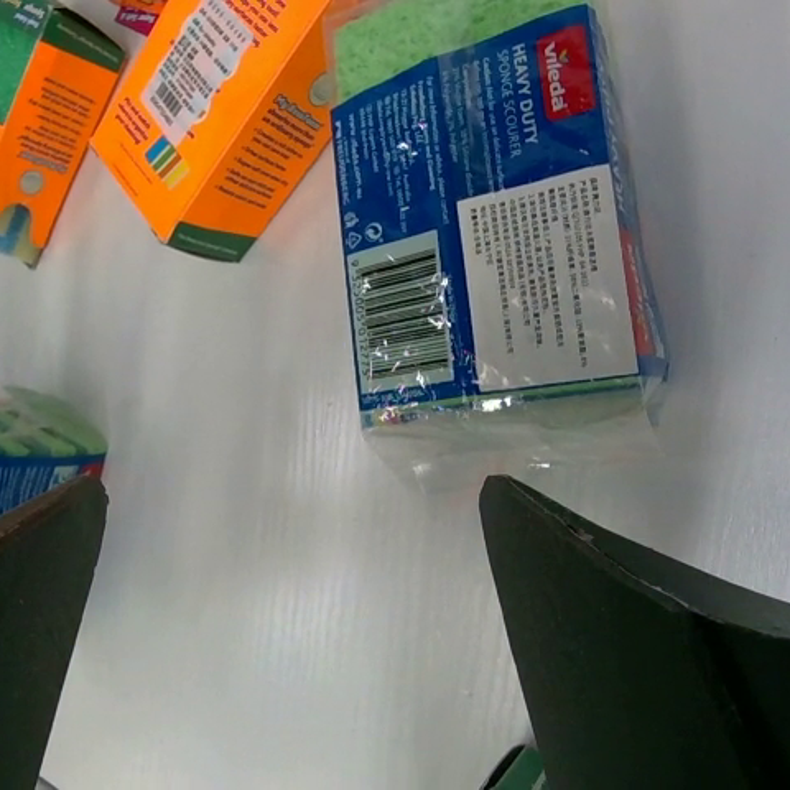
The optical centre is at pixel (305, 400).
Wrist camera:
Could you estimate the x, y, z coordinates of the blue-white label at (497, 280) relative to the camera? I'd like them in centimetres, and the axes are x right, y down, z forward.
4.7, -3.0, 15.9

